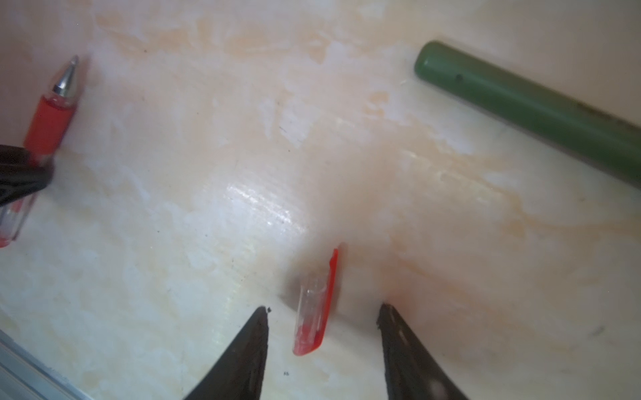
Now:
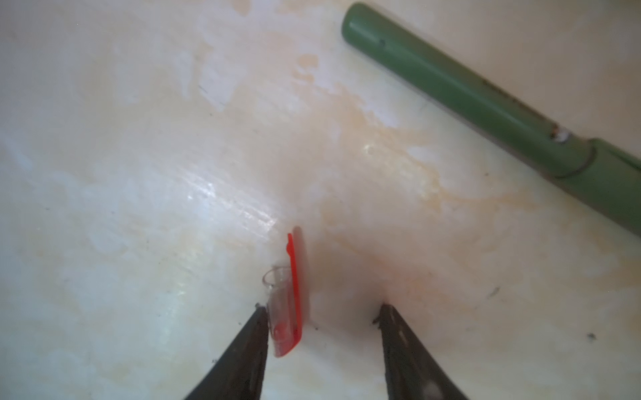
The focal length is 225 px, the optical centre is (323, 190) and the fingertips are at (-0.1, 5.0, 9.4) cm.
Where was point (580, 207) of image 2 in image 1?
out of view
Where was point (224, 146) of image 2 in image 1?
[299, 178]
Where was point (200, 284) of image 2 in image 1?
[275, 301]
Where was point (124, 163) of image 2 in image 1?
[217, 194]
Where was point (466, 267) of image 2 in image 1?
[558, 300]
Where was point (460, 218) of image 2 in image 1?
[550, 246]
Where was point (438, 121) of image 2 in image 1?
[519, 146]
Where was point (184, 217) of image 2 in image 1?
[264, 240]
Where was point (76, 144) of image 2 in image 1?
[182, 179]
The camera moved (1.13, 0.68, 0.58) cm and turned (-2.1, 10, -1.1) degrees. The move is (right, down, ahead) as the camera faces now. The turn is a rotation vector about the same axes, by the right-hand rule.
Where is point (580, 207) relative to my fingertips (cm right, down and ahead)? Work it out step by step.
Same point in image 1: out of view, so can't triangulate
Depth by eye ≈ 8.1 cm
Right of the camera = (x − centre x) × depth ÷ focal length = (580 − 323) × 8.1 ÷ 225 = 9.3 cm
Down from the camera = (y − centre y) × depth ÷ focal length = (207 − 190) × 8.1 ÷ 225 = 0.6 cm
From the fingertips = (right, down, depth) − fingertips = (9.3, 0.6, 8.1) − (-0.1, 5.0, 9.4) = (9.4, -4.4, -1.3) cm
Between the fingers? no
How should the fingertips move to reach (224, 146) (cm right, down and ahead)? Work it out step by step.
Same point in image 1: (299, 178)
Lens distortion: small
Corrected for the turn = (299, 178) rotated by (2.1, -10, 1.1) degrees = (258, 168)
Disparity in x = 258 − 224 = 34 px
Pixels from centre = 258 − 323 = -65 px
Depth = (focal length × move right − pixels from centre × move ahead) ÷ disparity = (225 × 1.13 − (-65) × 0.58) ÷ 34 = (254.25 − (-37.7)) ÷ 34 = 291.95 ÷ 34 = 8.6 cm
Right of the camera = (x − centre x) × depth ÷ focal length = (224 − 323) × 8.6 ÷ 225 = -3.8 cm
Down from the camera = (y − centre y) × depth ÷ focal length = (146 − 190) × 8.6 ÷ 225 = -1.7 cm
From the fingertips = (right, down, depth) − fingertips = (-3.8, -1.7, 8.6) − (-0.1, 5.0, 9.4) = (-3.7, -6.7, -0.8) cm
Between the fingers? no
